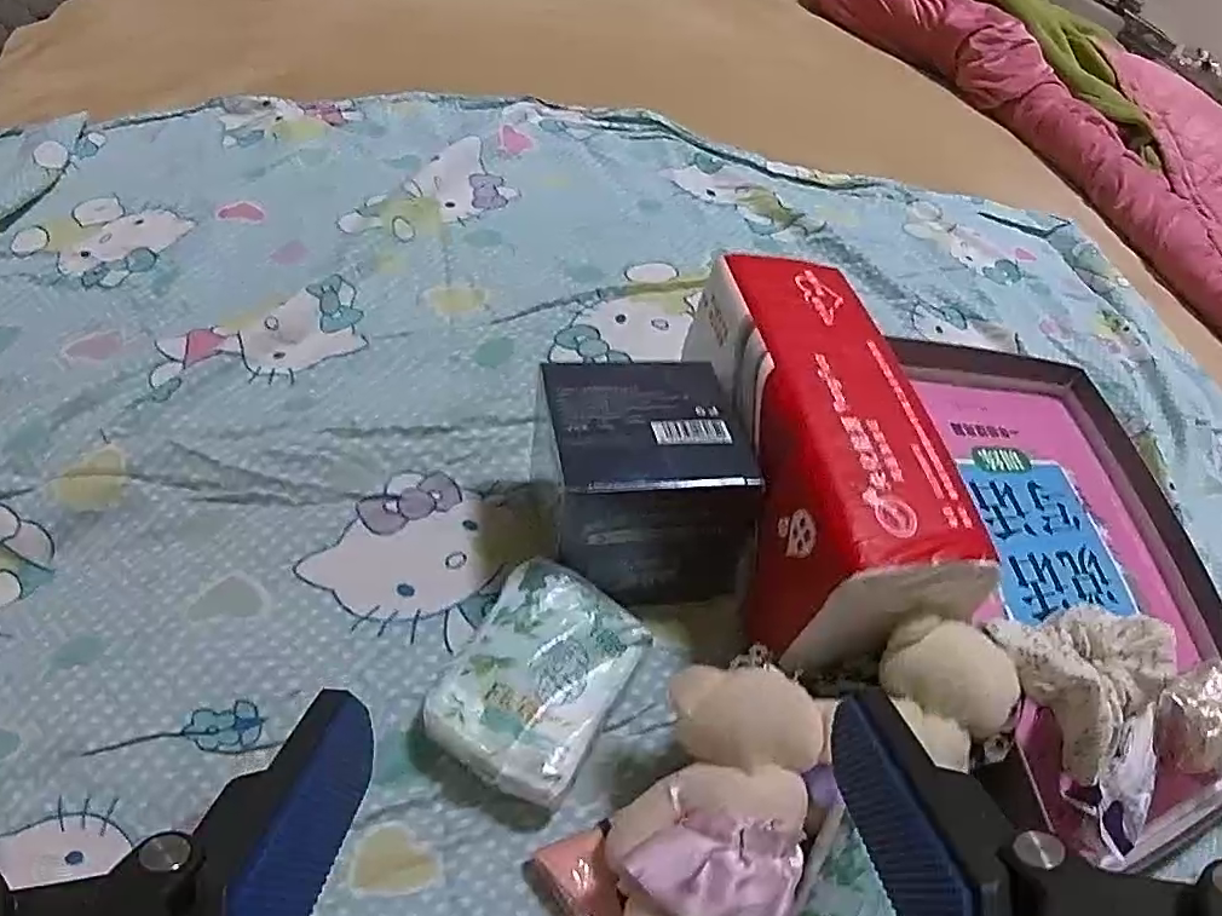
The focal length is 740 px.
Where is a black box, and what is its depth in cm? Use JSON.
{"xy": [645, 461], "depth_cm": 26.3}
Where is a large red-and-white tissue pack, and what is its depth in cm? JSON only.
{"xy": [872, 537], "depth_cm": 23.0}
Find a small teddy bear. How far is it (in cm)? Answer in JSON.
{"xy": [705, 854], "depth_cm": 19.8}
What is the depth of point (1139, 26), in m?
1.779
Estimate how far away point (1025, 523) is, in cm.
37.0
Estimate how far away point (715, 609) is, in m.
0.308
